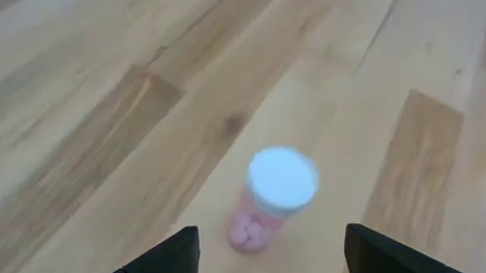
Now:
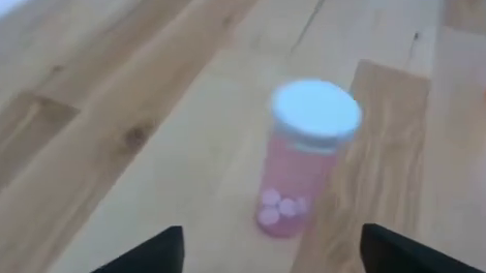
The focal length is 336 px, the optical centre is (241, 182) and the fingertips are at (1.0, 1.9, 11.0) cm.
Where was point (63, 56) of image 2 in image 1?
[164, 38]
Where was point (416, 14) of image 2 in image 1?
[462, 49]
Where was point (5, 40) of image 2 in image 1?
[112, 11]
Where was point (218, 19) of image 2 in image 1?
[295, 24]
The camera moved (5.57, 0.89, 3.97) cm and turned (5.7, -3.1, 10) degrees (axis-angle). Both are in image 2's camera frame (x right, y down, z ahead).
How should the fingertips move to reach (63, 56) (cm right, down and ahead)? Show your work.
In image 1: (164, 38)
Lens distortion: small
Corrected for the turn = (164, 38) rotated by (-5.7, 3.1, -10) degrees = (165, 90)
Parallax in x = 165 - 63 = 102 px
Pixels from centre = 165 - 241 = -76 px
Depth = (focal length × move right - pixels from centre × move ahead) / parallax = (336 × 5.57 - (-76) × 3.97) / 102 = (1871.52 - (-301.72)) / 102 = 2173.24 / 102 = 21.3 cm
Right of the camera ≈ -11.4 cm
Down from the camera ≈ -8.1 cm
Offset = (right, down, depth) - fingertips = (-11.4, -8.1, 21.3) - (1.0, 1.9, 11.0) = (-12.4, -10.0, 10.3) cm
Would the fingertips close on that exact spot? no
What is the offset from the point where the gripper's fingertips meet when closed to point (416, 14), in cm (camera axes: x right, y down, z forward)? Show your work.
In image 1: (462, 49)
Lens distortion: small
Corrected for the turn = (462, 49) rotated by (-5.7, 3.1, -10) degrees = (456, 45)
Parallax in x = 456 - 416 = 40 px
Pixels from centre = 456 - 241 = 215 px
Depth = (focal length × move right - pixels from centre × move ahead) / parallax = (336 × 5.57 - 215 × 3.97) / 40 = (1871.52 - 853.55) / 40 = 1017.97 / 40 = 25.4 cm
Right of the camera = (x - centre x) × depth / focal length = (416 - 241) × 25.4 / 336 = 13.2 cm
Down from the camera = (y - centre y) × depth / focal length = (14 - 182) × 25.4 / 336 = -12.7 cm
Offset = (right, down, depth) - fingertips = (13.2, -12.7, 25.4) - (1.0, 1.9, 11.0) = (12.2, -14.6, 14.4) cm
Would the fingertips close on that exact spot? no
